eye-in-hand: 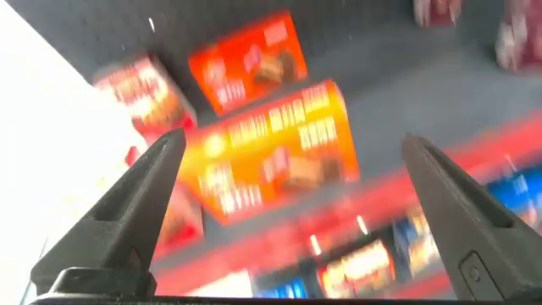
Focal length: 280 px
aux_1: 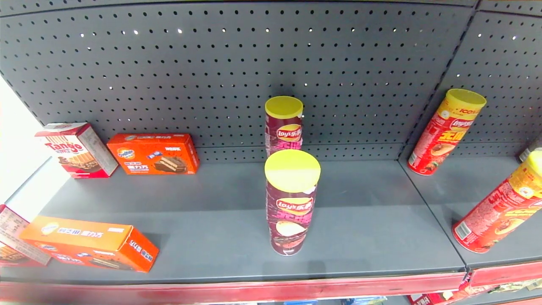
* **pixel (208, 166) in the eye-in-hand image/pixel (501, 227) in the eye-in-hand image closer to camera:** Pixel (501, 227) in the eye-in-hand image.
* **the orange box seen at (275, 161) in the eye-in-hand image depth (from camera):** 23.8 cm.
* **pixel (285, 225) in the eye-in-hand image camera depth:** 28.1 cm.
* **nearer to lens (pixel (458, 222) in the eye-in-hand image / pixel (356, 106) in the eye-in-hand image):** Pixel (458, 222) in the eye-in-hand image.
